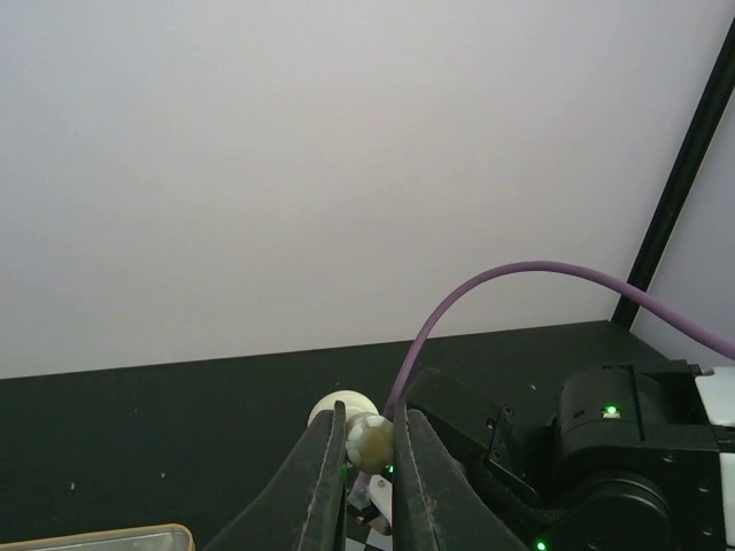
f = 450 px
camera distance difference the spot at <435, 71> vs the spot at <562, 390> (millimeters): 349
the spot at <132, 471> depth estimate (millimeters): 479
closest between the spot at <14, 512> and the spot at <549, 90>: spot at <14, 512>
